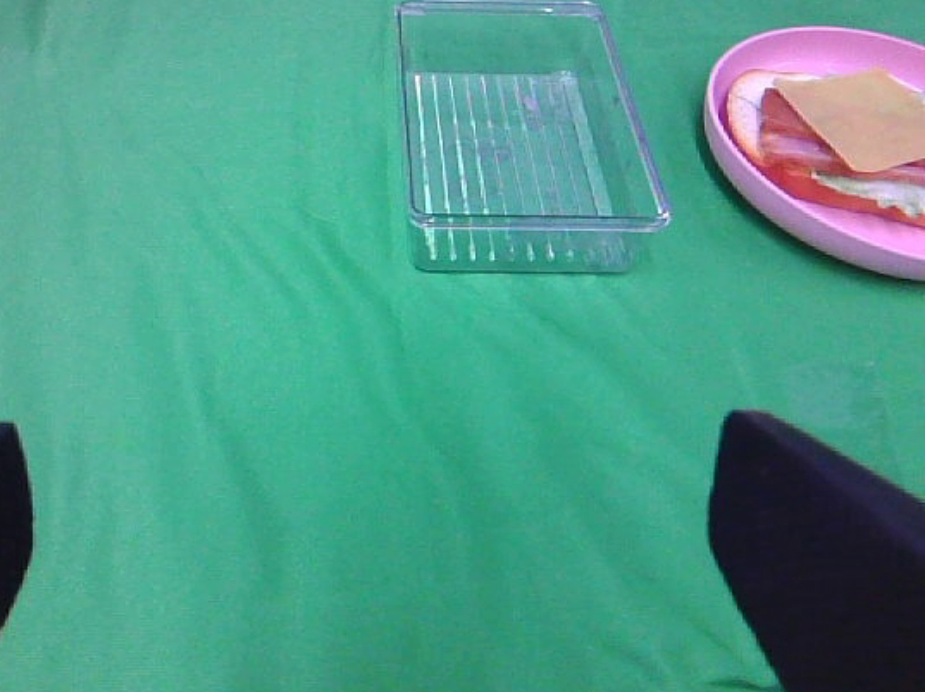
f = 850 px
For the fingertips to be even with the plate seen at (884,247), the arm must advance 322 mm.
